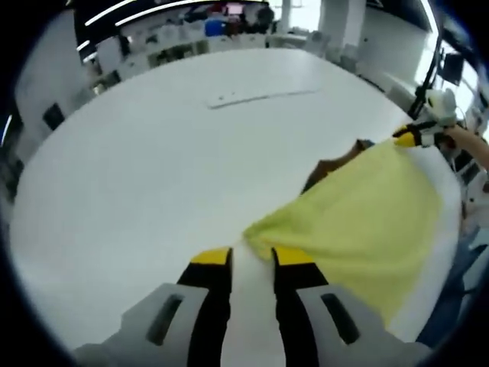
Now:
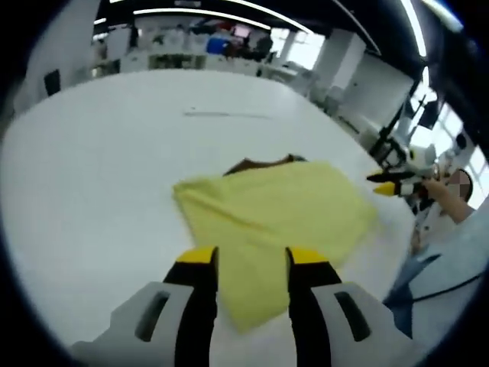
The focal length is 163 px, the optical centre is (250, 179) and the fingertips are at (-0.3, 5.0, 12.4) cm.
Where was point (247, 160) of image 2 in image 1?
[322, 161]
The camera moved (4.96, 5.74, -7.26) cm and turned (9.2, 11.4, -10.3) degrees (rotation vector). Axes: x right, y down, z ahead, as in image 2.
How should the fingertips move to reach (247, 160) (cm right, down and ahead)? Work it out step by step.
In image 1: (322, 161)
Lens distortion: small
Corrected for the turn = (322, 161) rotated by (-9.2, -11.4, 10.3) degrees = (286, 197)
Disparity in x = 286 − 247 = 39 px
Pixels from centre = 286 − 250 = 36 px
Depth = (focal length × move right − pixels from centre × move ahead) / disparity = (163 × 4.96 − 36 × (-7.26)) / 39 = (808.48 − (-261.36)) / 39 = 1069.84 / 39 = 27.4 cm
Right of the camera = (x − centre x) × depth / focal length = (247 − 250) × 27.4 / 163 = -0.5 cm
Down from the camera = (y − centre y) × depth / focal length = (160 − 179) × 27.4 / 163 = -3.2 cm
From the fingertips = (right, down, depth) − fingertips = (-0.5, -3.2, 27.4) − (-0.3, 5.0, 12.4) = (-0.2, -8.2, 15.0) cm
Would the fingertips close on that exact spot? no
